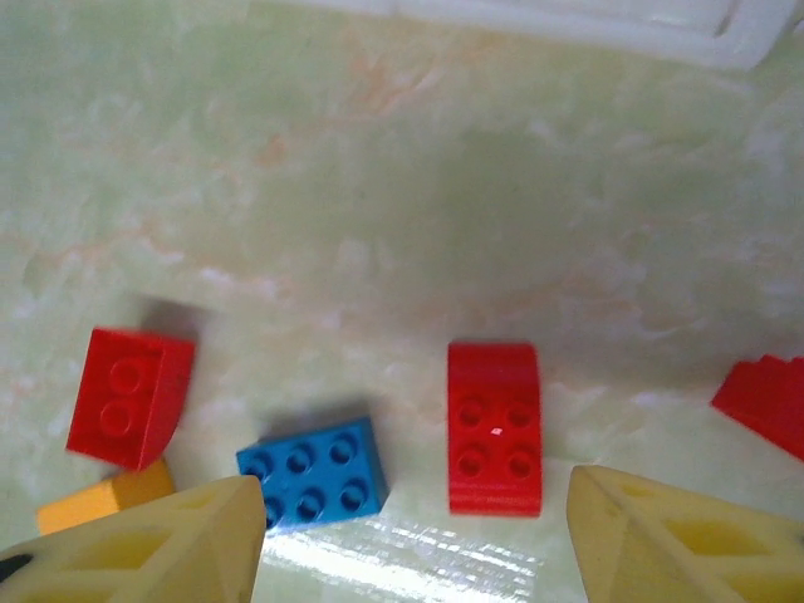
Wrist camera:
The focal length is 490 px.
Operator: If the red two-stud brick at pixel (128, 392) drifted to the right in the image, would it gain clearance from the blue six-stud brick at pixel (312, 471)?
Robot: No.
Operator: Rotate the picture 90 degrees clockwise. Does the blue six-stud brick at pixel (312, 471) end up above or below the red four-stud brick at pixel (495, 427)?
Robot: Above.
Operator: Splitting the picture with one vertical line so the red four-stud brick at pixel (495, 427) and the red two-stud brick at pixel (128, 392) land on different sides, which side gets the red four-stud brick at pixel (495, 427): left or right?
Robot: Right.
